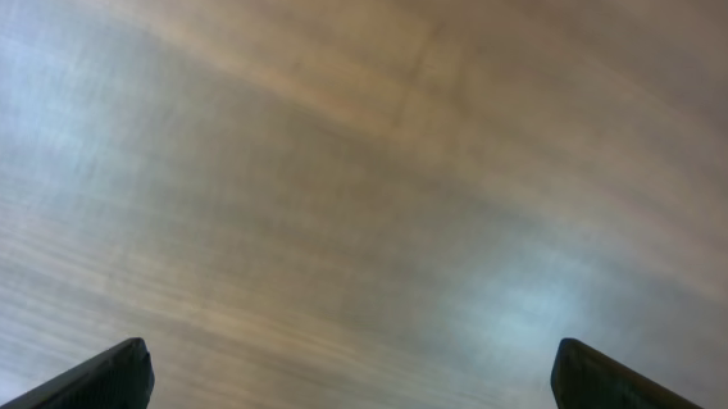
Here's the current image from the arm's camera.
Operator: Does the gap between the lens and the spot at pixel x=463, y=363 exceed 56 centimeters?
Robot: no
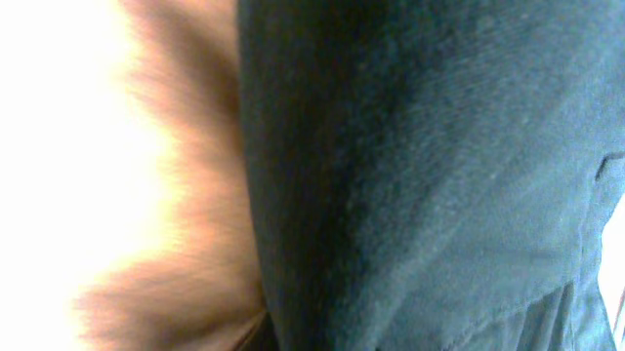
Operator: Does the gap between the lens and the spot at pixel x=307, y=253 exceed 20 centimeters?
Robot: no
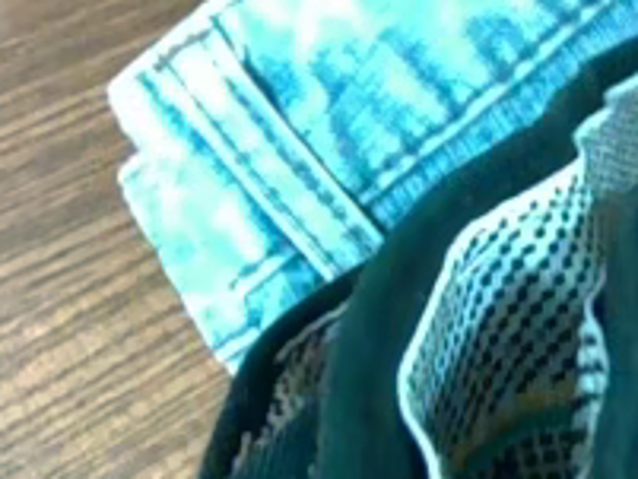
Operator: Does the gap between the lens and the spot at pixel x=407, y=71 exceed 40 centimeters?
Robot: no
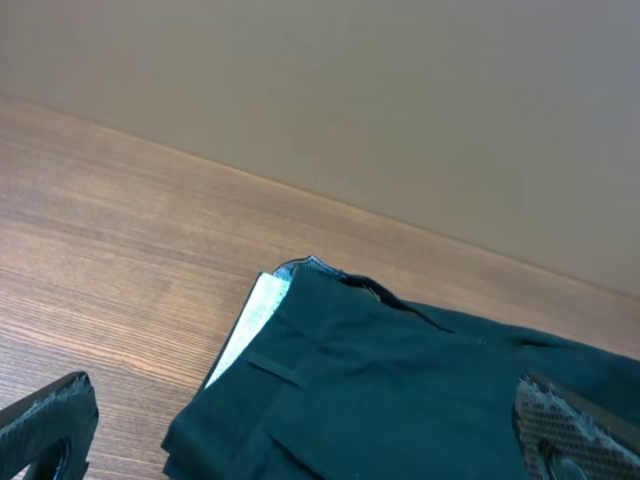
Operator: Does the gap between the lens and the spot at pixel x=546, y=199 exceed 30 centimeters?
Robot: yes
